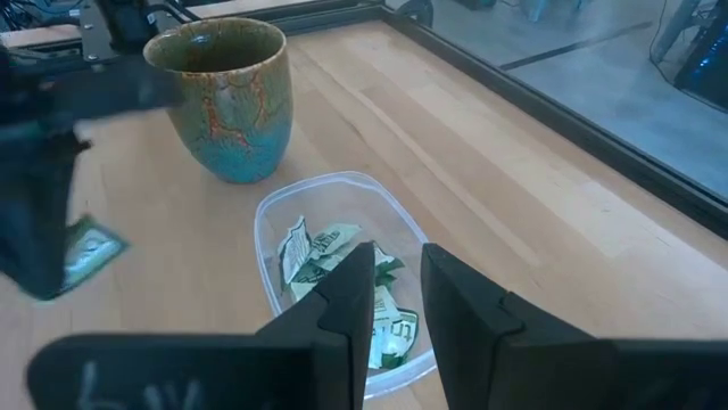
The camera is separated from the green packet @ (x=87, y=249) by 20.5 centimeters.
The off-center distance of the green packet @ (x=87, y=249) from the gripper centerline is 16.7 centimeters to the left.
